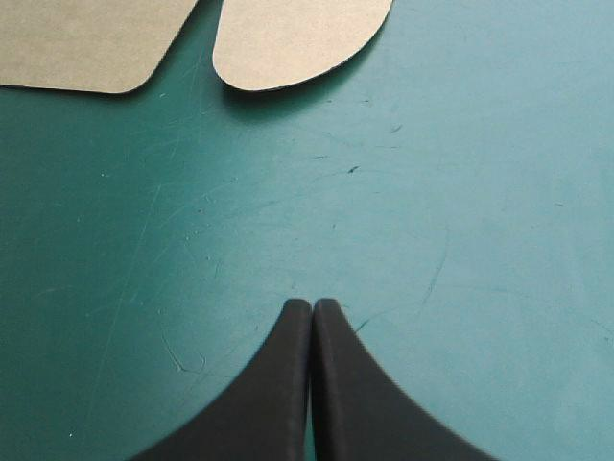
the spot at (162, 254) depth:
225 mm.
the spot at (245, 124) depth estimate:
250 mm.
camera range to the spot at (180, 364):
205 mm.
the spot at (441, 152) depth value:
239 mm.
